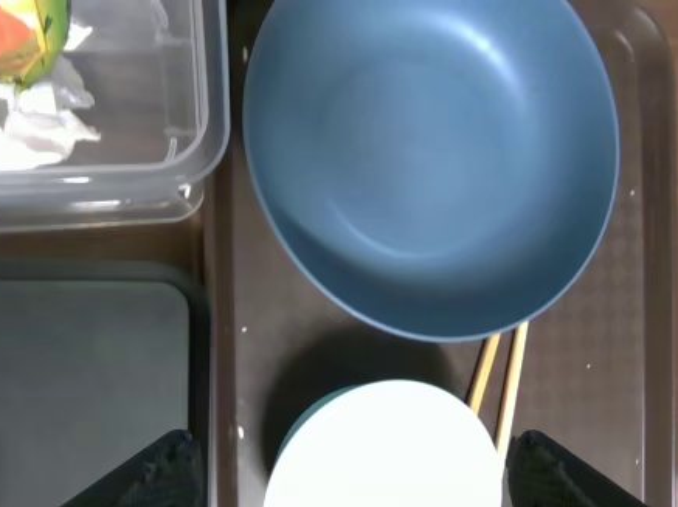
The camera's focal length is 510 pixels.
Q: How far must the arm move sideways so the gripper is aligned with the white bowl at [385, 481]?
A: right 0.019 metres
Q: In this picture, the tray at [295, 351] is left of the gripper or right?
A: left
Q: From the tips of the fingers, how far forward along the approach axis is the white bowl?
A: about 0.131 metres
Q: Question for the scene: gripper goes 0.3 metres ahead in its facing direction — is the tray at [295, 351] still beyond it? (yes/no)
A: no
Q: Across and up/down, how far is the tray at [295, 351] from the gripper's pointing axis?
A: left 0.030 metres, down 0.081 metres
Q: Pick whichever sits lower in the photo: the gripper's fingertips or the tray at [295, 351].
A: the gripper's fingertips
